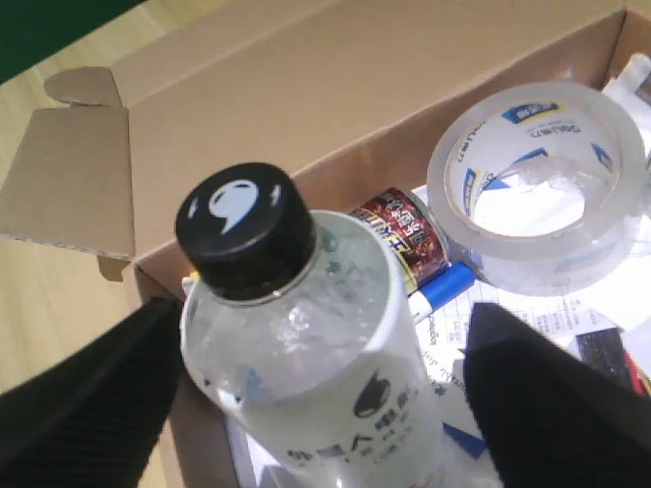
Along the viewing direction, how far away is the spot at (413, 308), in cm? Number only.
28
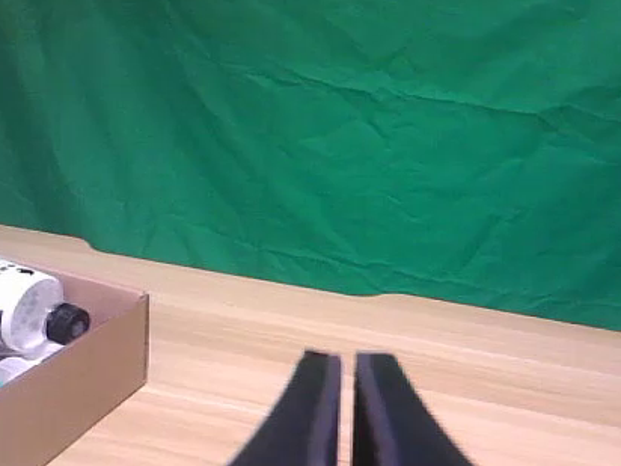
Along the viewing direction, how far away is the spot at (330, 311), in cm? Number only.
77
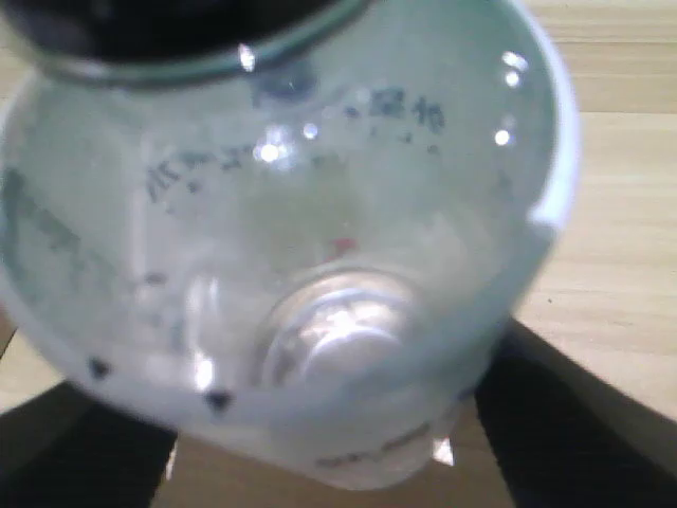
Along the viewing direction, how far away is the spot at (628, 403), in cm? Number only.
8
